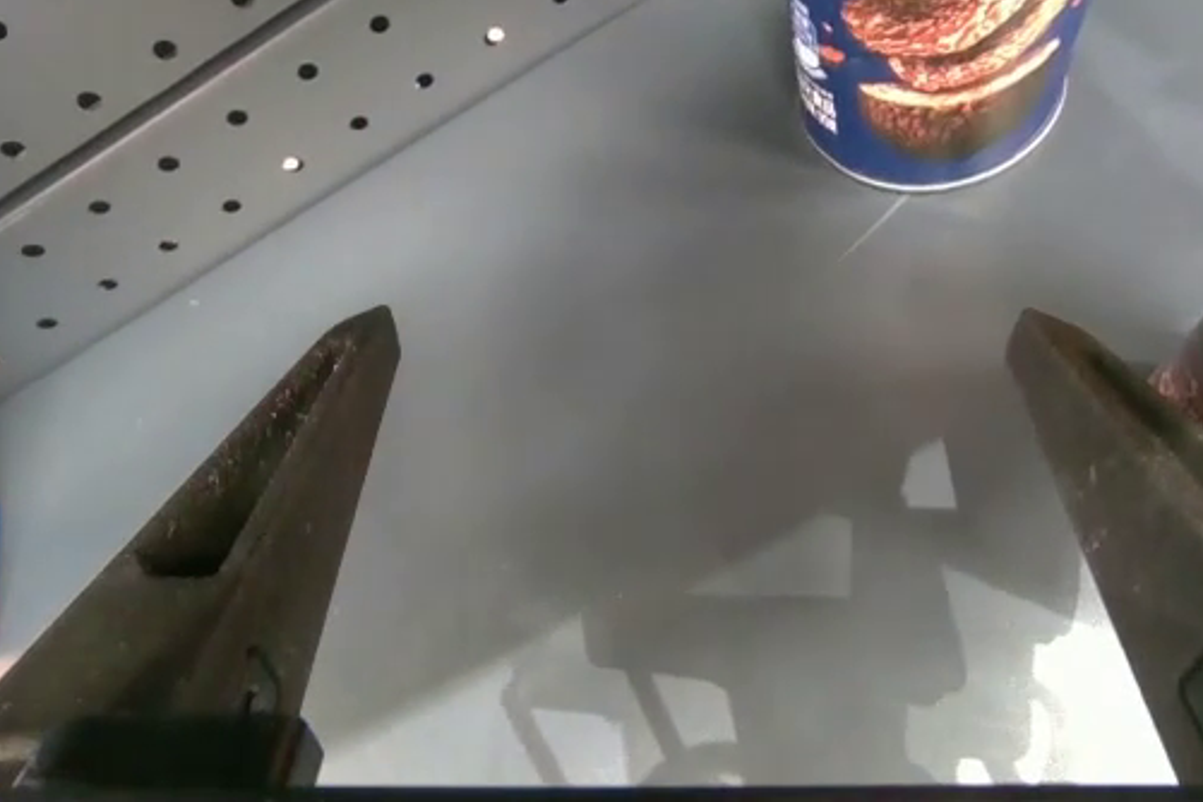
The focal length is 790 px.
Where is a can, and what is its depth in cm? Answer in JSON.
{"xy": [937, 20], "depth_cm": 15.3}
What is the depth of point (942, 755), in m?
0.162
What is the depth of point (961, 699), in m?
0.164
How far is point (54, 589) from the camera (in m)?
0.234
